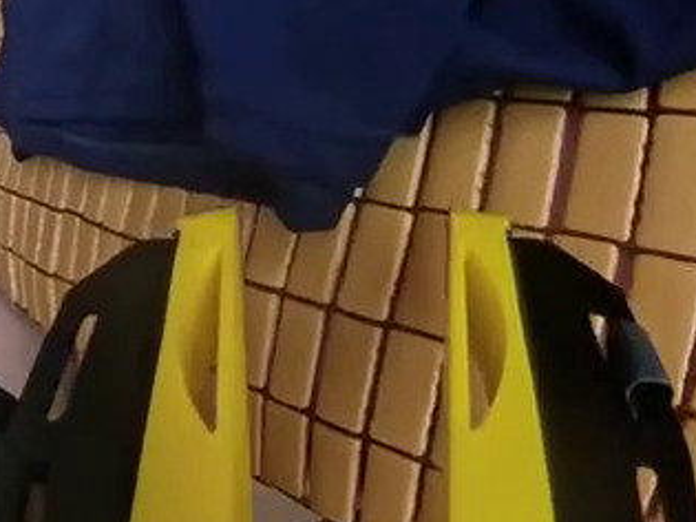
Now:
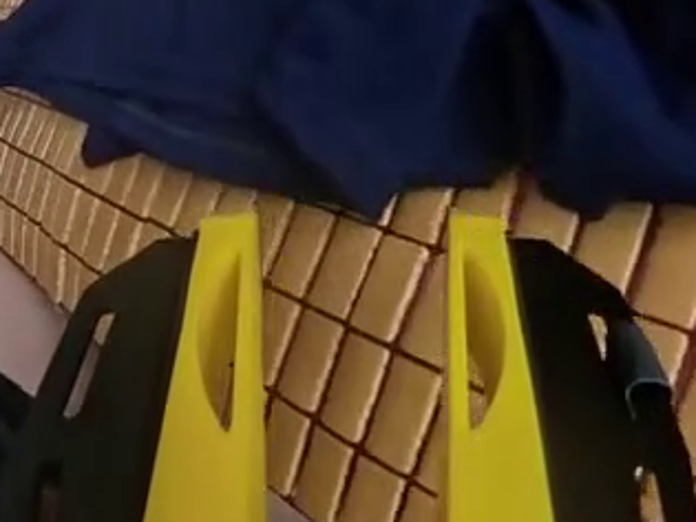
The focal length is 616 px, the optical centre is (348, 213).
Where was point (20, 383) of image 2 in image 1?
[7, 388]
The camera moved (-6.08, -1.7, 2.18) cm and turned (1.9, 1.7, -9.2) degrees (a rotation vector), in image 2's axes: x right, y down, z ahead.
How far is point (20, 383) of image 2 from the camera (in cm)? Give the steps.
Same point in image 1: (7, 388)
Lens distortion: too large to triangulate
Depth by eye ≈ 32.5 cm
